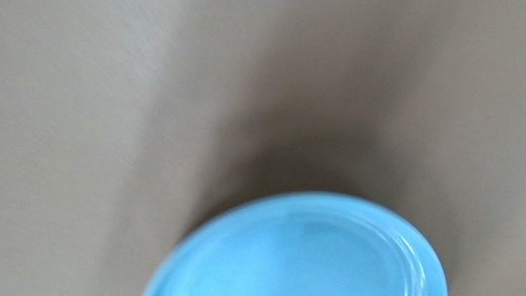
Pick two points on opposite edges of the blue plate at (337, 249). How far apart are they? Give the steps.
Actual size ≈ 17.8 cm
Edge pixels: (151, 282), (445, 280)
Apparent size = √((445 - 151)² + (282 - 280)²) = 294 px
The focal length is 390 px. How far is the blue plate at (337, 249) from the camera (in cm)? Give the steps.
Distance from the camera = focal length × actual size / apparent size = 390 × 17.8 / 294 = 23.6 cm
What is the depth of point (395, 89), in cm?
22.4
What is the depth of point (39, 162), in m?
0.20
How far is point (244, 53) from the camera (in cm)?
20.3
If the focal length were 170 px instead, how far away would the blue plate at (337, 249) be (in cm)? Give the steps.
Distance from the camera = focal length × actual size / apparent size = 170 × 17.8 / 294 = 10.3 cm
